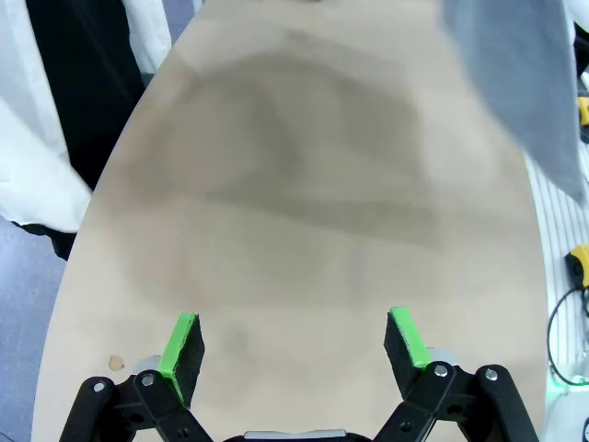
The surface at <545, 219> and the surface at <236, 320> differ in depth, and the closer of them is the surface at <236, 320>.
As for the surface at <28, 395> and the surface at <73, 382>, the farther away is the surface at <28, 395>.
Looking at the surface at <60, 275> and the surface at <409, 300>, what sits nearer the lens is the surface at <409, 300>.
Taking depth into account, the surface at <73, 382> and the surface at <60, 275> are 120.8 cm apart.
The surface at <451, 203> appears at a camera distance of 39.0 cm.
